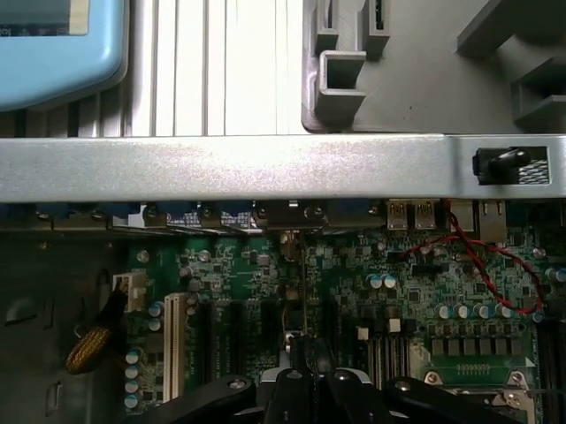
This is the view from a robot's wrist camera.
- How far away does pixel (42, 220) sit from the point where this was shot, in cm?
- 13 cm
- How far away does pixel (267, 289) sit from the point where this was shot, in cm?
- 23 cm
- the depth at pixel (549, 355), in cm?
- 23 cm
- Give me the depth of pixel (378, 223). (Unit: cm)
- 13 cm
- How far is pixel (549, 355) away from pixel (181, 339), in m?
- 0.24 m
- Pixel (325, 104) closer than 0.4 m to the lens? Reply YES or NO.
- YES
